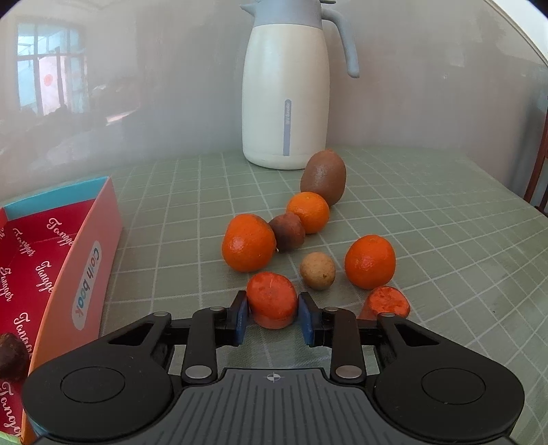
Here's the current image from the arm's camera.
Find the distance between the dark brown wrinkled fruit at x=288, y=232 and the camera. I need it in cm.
19.7cm
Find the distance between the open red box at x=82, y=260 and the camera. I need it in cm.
13.3cm
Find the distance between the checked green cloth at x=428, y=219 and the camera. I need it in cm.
26.1cm
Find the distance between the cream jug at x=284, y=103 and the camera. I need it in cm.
29.4cm
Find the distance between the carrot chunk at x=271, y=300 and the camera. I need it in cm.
13.2cm
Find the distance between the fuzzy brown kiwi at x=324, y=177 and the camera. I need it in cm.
24.2cm
